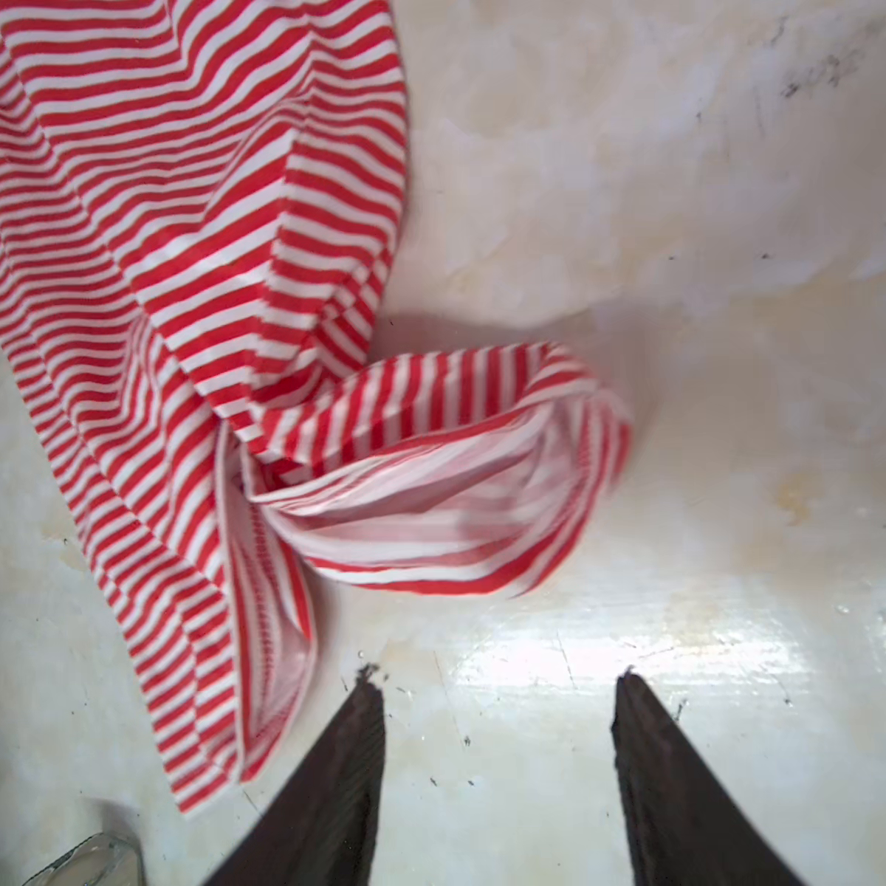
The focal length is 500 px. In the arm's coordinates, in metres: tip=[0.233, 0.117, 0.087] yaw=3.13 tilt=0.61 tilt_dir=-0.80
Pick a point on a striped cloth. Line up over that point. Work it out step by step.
Striped cloth: at (165, 158)
Where the gripper would land: (596, 574)
Error right in the image ~ -0.192 m
Error up in the image ~ 0.156 m
Image right, in the arm's axes = (cos(yaw), sin(yaw)) = (cos(3.13), sin(3.13)) = (-1.000, 0.012)
Image up, in the arm's axes = (-sin(yaw), cos(yaw)) = (-0.012, -1.000)
Move = error right * image right + error up * image up = -0.192 * (-1.000, 0.012) + 0.156 * (-0.012, -1.000) = (0.190, -0.158) m
New position = tip + move = (0.233, 0.117) + (0.190, -0.158) = (0.423, -0.041) m
Distance to move = sqrt(0.190**2 + (-0.158)**2) = 0.247 m
Lined up before the move (within 0.02 m)? 0.247 >= 0.02, so no
